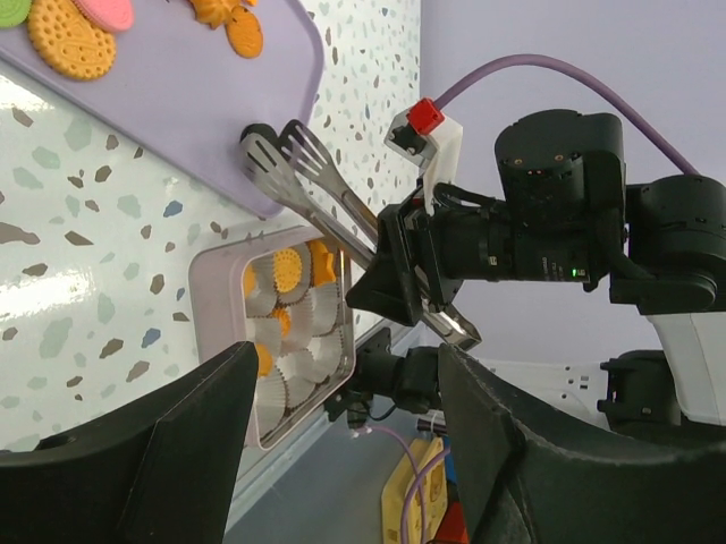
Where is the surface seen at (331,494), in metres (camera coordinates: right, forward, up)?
(-0.055, 0.631, -0.314)

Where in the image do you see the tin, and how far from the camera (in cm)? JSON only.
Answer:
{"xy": [205, 273], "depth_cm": 36.4}

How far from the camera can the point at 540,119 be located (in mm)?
261

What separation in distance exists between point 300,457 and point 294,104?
41.7cm

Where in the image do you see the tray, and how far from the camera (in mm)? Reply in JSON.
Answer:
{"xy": [194, 102], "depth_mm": 354}

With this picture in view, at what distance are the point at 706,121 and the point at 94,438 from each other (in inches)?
32.40

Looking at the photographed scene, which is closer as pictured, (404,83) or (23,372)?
(23,372)

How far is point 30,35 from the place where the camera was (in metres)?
0.24

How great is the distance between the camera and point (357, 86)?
59.1 centimetres

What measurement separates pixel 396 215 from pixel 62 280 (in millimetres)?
224

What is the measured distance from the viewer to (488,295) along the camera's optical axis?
2.849 feet

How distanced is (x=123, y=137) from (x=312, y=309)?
25.1 cm

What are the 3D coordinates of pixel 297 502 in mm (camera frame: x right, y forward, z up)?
(-92, 554, -286)

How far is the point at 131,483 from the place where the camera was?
68 millimetres

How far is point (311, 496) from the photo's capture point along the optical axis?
0.58m

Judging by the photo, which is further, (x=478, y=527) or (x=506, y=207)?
(x=506, y=207)

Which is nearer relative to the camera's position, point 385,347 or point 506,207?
point 506,207

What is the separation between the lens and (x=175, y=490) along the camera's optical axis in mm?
84

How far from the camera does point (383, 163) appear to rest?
691 millimetres
